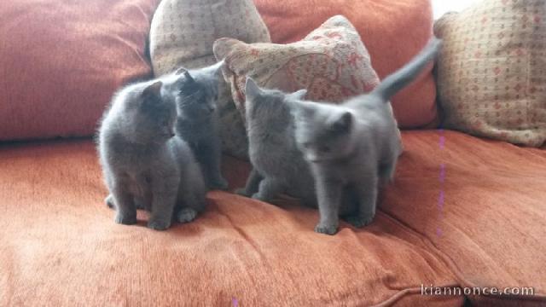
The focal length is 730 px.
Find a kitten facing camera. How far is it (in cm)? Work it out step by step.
Position in the image: (355, 142)
Edge pixels: (316, 229), (432, 40)
Apparent size = √((432 − 316)² + (229 − 40)²) = 222 px
True size ≈ 33.3 cm
Depth = focal length × true size / apparent size = 730 × 33.3 / 222 = 109.5 cm
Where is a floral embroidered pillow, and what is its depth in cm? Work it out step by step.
Position in the image: (303, 63)
Edge pixels: (224, 66), (369, 61)
Apparent size = √((369 − 224)² + (66 − 61)²) = 145 px
True size ≈ 24.3 cm
Depth = focal length × true size / apparent size = 730 × 24.3 / 145 = 122.3 cm
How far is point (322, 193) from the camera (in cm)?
108.8
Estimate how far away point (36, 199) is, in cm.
109.3
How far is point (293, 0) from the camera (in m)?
1.410
